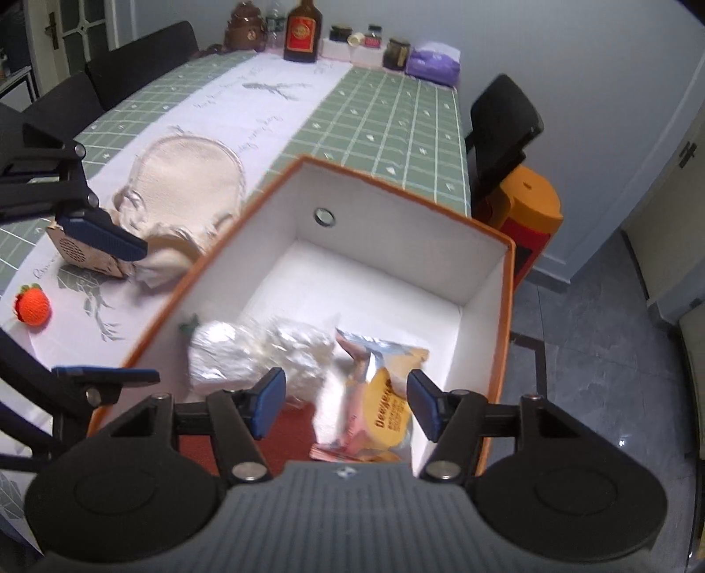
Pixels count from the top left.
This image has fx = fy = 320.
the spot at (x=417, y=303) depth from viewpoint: 35.1 cm
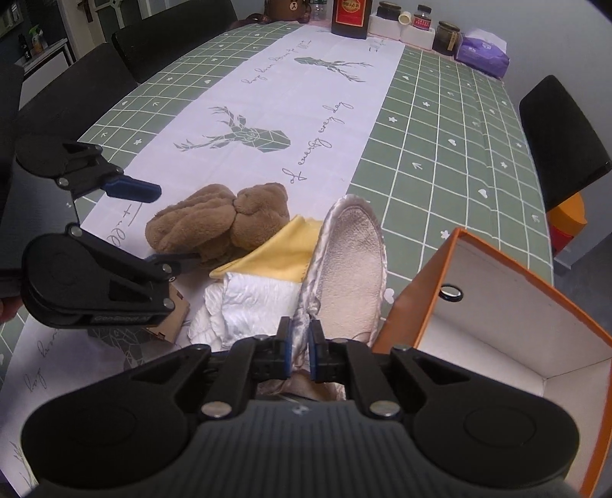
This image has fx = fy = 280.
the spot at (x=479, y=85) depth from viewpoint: 49.4 cm
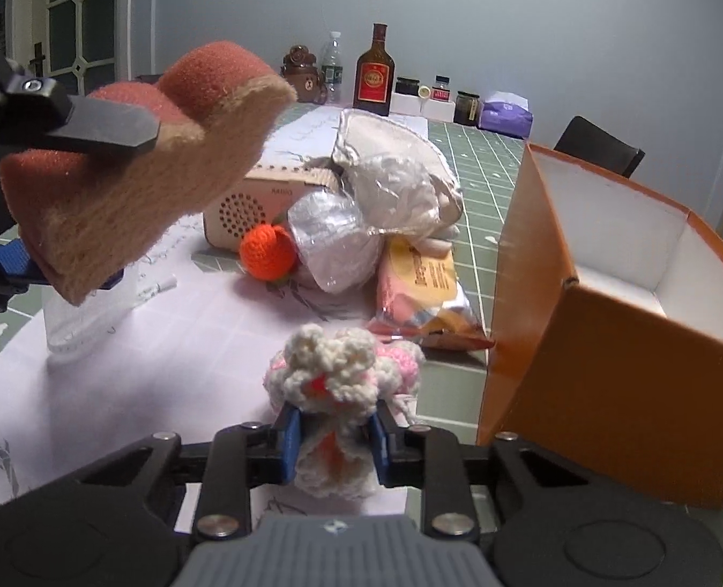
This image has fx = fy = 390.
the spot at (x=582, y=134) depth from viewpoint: 82.1 cm
